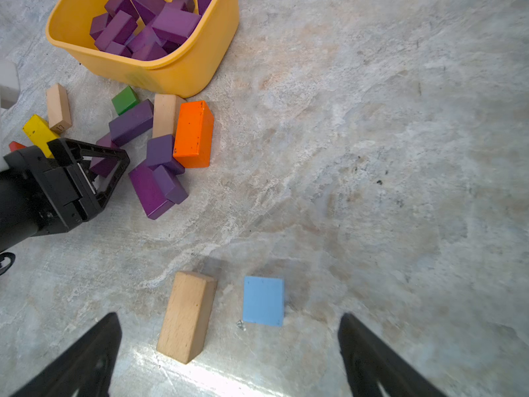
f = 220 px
[request] Relative to my gripper, is the orange block located at (194,131) on the left or the right? Format: JSON
[reply] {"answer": "left"}
[request] Relative to my gripper, is the small purple bar located at (172,189) on the left or the right? Format: JSON
[reply] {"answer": "left"}
[request] Relative to my gripper, is the blue block located at (263,310) on the left or the right? Format: JSON
[reply] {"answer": "right"}
[request] Relative to my gripper, is the green block located at (126,100) on the left or the right? Format: JSON
[reply] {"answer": "left"}
[request] If the end effector travels 10cm straight along where it's pointed, does it stop short of the orange block located at (194,131)? Format: JSON
[reply] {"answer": true}
